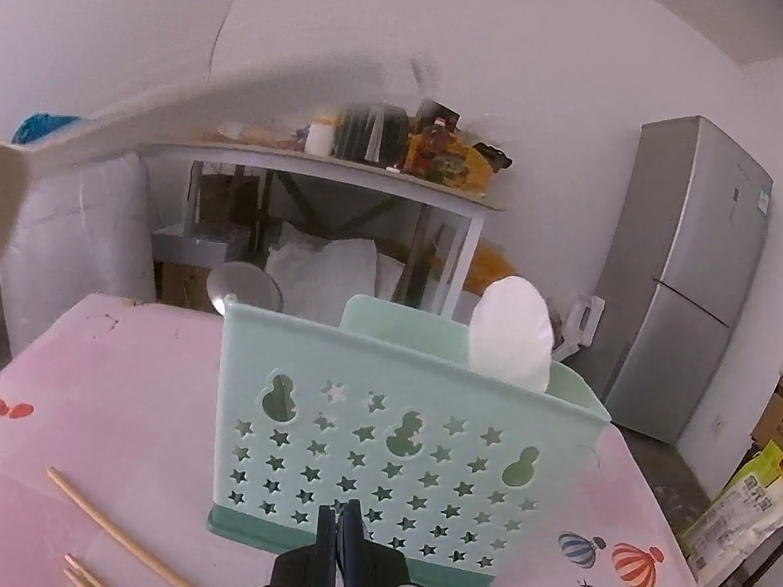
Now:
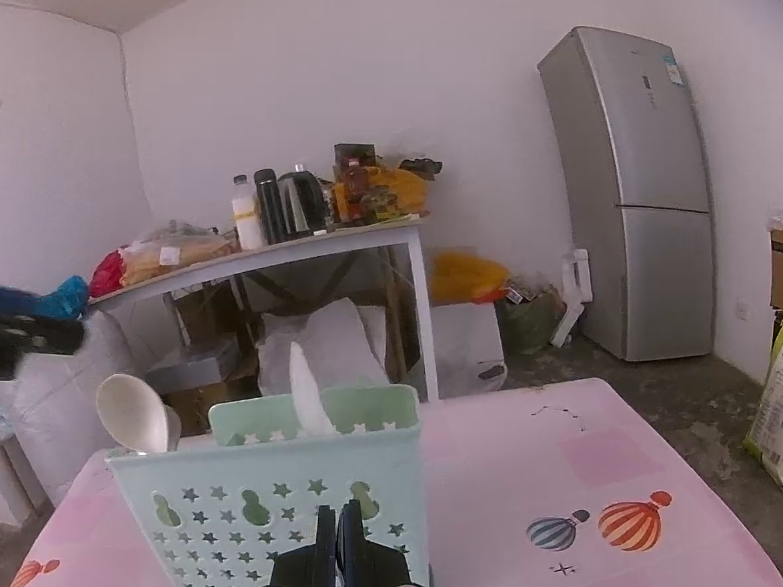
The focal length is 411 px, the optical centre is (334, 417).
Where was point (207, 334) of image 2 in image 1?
[218, 218]
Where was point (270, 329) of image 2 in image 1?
[286, 238]
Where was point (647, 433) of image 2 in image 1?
[647, 494]
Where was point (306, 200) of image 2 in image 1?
[388, 134]
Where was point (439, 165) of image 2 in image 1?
[508, 162]
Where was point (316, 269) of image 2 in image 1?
[349, 201]
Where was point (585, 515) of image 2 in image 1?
[602, 544]
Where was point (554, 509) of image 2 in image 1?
[578, 528]
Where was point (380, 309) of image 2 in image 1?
[399, 265]
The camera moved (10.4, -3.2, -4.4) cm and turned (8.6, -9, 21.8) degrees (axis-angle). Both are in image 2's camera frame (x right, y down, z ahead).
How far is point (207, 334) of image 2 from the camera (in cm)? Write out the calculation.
Same point in image 1: (218, 218)
Lens distortion: too large to triangulate
Depth ≈ 184.3 cm
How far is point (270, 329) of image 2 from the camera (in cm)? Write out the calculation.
Same point in image 1: (286, 238)
Lens distortion: too large to triangulate
Depth ≈ 155.6 cm
